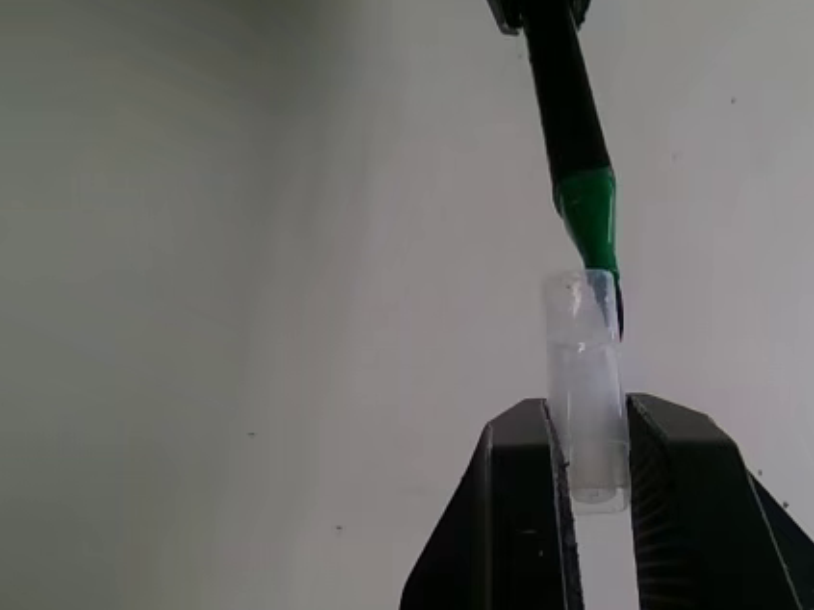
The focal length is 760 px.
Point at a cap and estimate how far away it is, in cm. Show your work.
Pixel: (582, 387)
Endpoints: (574, 273), (596, 512)
Size in pixels = sqrt((596 - 574)^2 + (512 - 273)^2) = 240 px
Real size: about 3.3 cm
Distance from the camera = focal length * real size / size in pixels = 760 * 3.3 / 240 = 10.4 cm
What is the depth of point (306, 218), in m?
0.18
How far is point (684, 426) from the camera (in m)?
0.08
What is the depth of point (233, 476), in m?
0.15
